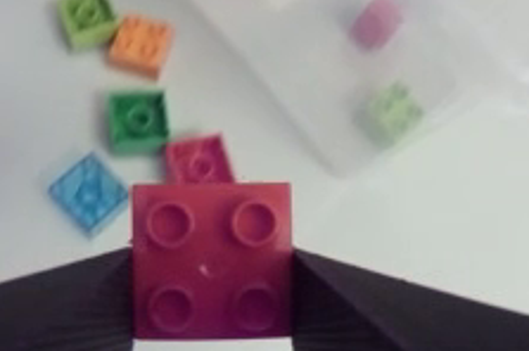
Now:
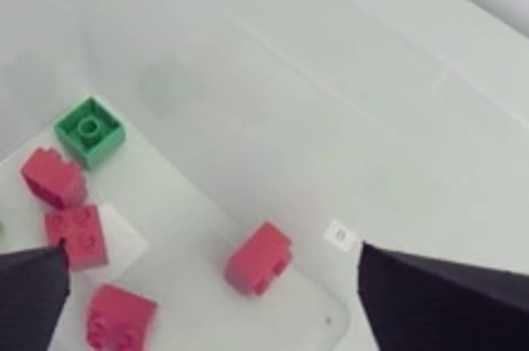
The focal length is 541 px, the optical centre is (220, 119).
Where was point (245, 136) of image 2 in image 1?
out of view
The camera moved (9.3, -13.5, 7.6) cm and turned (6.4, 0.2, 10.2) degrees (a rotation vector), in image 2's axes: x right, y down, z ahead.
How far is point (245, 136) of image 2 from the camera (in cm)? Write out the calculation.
Same point in image 1: out of view, so can't triangulate
Depth ≈ 26.8 cm
